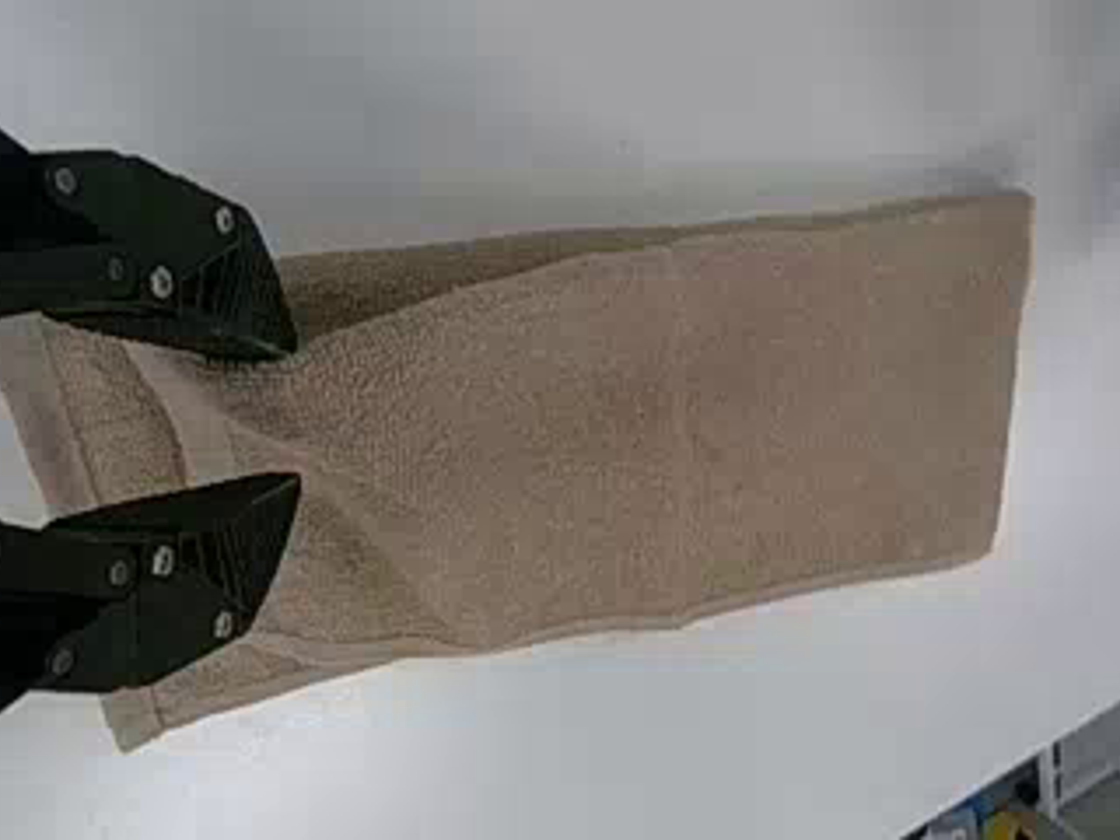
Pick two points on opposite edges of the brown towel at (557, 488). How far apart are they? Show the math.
Real size ≈ 16.1 cm
Opposite edges: (503, 241), (588, 627)
Apparent size = √((588 − 503)² + (627 − 241)²) = 395 px
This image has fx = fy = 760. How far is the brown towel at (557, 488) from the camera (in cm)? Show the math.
Depth = focal length × real size ÷ apparent size = 760 × 16.1 ÷ 395 = 31.0 cm
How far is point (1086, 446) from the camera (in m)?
0.420
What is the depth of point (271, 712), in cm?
31.1
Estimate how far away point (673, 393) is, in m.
0.298
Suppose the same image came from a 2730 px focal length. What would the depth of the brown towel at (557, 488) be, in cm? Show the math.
Depth = focal length × real size ÷ apparent size = 2730 × 16.1 ÷ 395 = 111.3 cm
